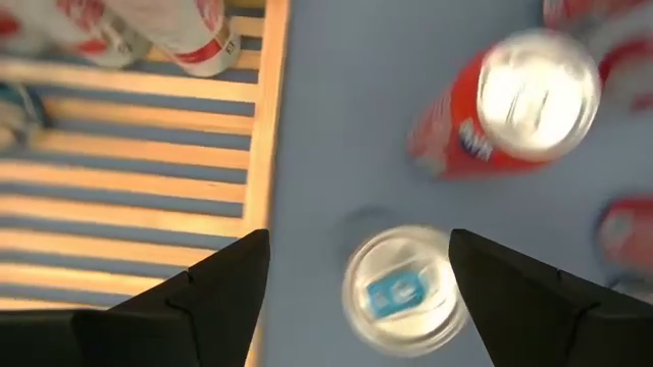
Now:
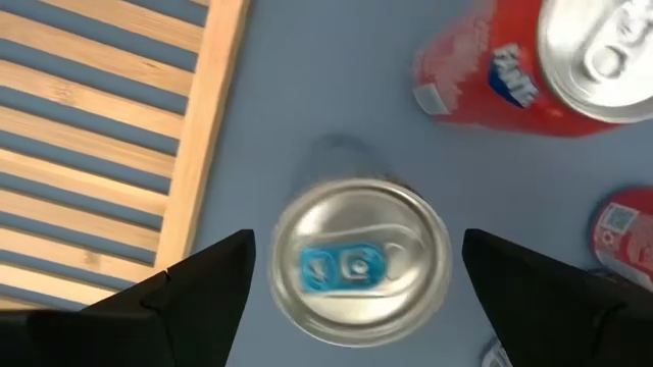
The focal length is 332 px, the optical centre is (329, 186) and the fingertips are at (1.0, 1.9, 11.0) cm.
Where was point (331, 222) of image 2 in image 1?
[380, 263]
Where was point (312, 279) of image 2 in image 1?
[379, 308]
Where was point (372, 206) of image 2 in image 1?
[403, 247]
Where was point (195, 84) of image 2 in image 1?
[247, 192]
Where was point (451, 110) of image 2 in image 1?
[445, 169]
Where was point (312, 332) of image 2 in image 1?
[391, 351]
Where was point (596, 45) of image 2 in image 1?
[517, 110]
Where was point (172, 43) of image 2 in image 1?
[227, 166]
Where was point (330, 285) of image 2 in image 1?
[391, 309]
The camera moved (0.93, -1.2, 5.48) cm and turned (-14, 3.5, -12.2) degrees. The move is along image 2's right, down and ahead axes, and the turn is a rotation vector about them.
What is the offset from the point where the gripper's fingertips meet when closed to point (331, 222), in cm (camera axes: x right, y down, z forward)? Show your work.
Same point in image 1: (380, 263)
Lens distortion: small
Corrected for the turn = (380, 263) rotated by (14, -3.5, 12.2) degrees = (350, 187)
Disparity in y = 187 - 222 = -35 px
Pixels from centre = 187 - 186 = 1 px
Depth = (focal length * move down - pixels from centre * move ahead) / disparity = (332 * (-1.2) - 1 * 5.48) / (-35) = (-398.4 - 5.48) / (-35) = -403.88 / (-35) = 11.5 cm
Right of the camera = (x - centre x) * depth / focal length = (331 - 329) * 11.5 / 332 = 0.1 cm
Down from the camera = (y - centre y) * depth / focal length = (222 - 186) * 11.5 / 332 = 1.2 cm
Offset = (right, down, depth) - fingertips = (0.1, 1.2, 11.5) - (1.0, 1.9, 11.0) = (-0.9, -0.7, 0.5) cm
Would the fingertips close on that exact spot? maybe
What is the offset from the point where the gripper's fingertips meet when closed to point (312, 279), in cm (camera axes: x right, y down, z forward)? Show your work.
Same point in image 1: (379, 308)
Lens distortion: small
Corrected for the turn = (379, 308) rotated by (14, -3.5, 12.2) degrees = (339, 227)
Disparity in y = 227 - 279 = -52 px
Pixels from centre = 227 - 186 = 41 px
Depth = (focal length * move down - pixels from centre * move ahead) / disparity = (332 * (-1.2) - 41 * 5.48) / (-52) = (-398.4 - 224.68) / (-52) = -623.08 / (-52) = 12.0 cm
Right of the camera = (x - centre x) * depth / focal length = (312 - 329) * 12.0 / 332 = -0.6 cm
Down from the camera = (y - centre y) * depth / focal length = (279 - 186) * 12.0 / 332 = 3.4 cm
Offset = (right, down, depth) - fingertips = (-0.6, 3.4, 12.0) - (1.0, 1.9, 11.0) = (-1.6, 1.5, 1.0) cm
Would the fingertips close on that exact spot? maybe
